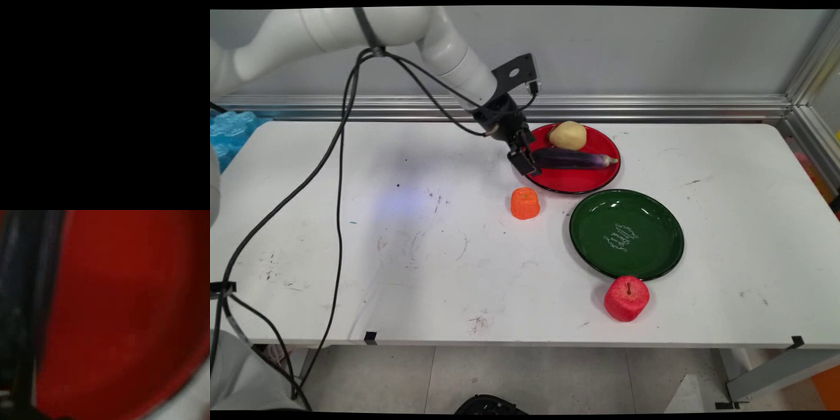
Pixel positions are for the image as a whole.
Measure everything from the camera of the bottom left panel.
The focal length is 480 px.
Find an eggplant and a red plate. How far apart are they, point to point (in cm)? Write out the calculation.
Eggplant: pixel (31, 243), depth: about 26.7 cm
Red plate: pixel (146, 252), depth: about 30.0 cm
Offset across the image: about 7.0 cm
Depth offset = 30.0 - 26.7 = 3.3 cm
Total distance = sqrt(offset across the image^2 + depth offset^2) = sqrt(7.0^2 + 3.3^2) = 7.7 cm
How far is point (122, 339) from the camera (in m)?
0.29
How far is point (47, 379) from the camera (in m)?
0.29
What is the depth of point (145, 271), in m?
0.30
